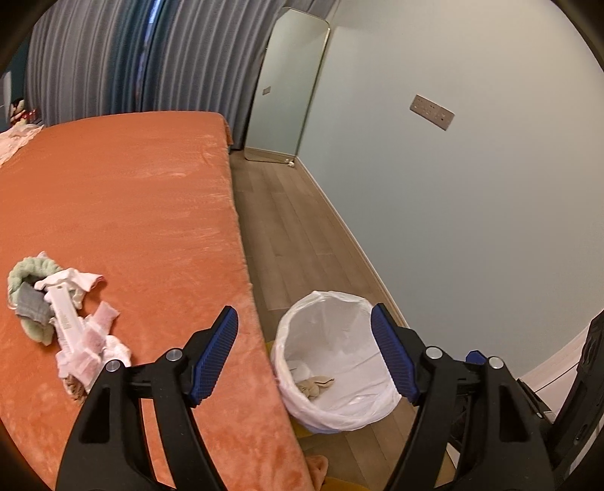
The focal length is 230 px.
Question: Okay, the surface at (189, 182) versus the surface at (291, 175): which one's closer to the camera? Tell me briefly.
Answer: The surface at (189, 182) is closer to the camera.

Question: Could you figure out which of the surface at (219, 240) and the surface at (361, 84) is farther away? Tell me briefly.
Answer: The surface at (361, 84) lies farther out.

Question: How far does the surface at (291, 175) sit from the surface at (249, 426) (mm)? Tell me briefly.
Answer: Best guess: 1885 mm.

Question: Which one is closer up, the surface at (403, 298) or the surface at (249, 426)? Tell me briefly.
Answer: The surface at (249, 426), I think.

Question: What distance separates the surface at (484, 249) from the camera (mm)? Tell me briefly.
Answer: The camera is 685 mm from the surface at (484, 249).

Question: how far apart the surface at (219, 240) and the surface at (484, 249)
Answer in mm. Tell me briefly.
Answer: The distance is about 898 mm.

